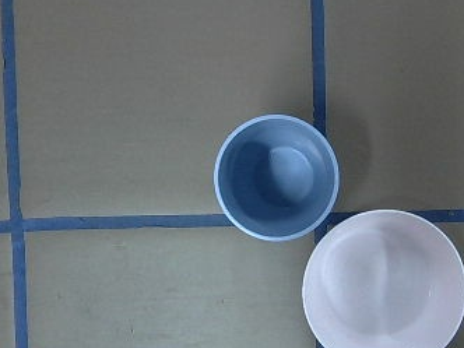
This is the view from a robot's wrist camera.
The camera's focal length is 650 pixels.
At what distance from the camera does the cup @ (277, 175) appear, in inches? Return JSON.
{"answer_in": 20}
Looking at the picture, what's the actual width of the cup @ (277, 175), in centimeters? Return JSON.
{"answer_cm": 9}
